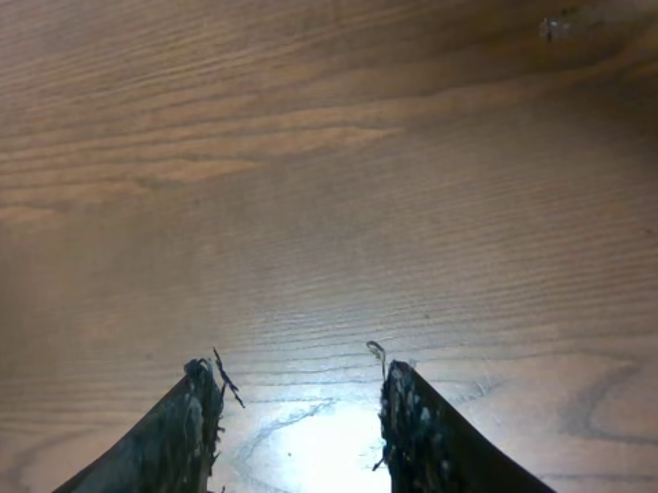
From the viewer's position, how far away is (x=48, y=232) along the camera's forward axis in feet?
1.16

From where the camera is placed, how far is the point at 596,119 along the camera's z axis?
300 millimetres

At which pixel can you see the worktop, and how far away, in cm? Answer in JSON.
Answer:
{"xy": [295, 165], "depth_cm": 32.6}

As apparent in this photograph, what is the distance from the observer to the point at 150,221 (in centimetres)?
34.1

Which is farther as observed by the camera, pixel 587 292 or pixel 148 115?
pixel 148 115

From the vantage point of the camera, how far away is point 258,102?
33.0cm

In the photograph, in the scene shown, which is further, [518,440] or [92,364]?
[92,364]

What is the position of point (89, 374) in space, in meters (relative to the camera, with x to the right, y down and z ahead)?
(-0.196, 0.105, 0.348)

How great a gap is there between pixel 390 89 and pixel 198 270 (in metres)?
0.19

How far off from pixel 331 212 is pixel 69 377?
256mm

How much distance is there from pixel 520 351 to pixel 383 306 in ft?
0.31

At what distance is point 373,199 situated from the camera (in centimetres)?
31.8

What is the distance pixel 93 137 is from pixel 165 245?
110 millimetres

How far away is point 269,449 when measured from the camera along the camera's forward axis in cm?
32.8

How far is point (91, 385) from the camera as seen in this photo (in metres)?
0.35

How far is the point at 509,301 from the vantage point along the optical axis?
0.31 m

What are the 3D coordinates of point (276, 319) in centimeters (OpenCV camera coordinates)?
(-3.9, 5.4, 32.7)

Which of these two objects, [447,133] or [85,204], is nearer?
[447,133]
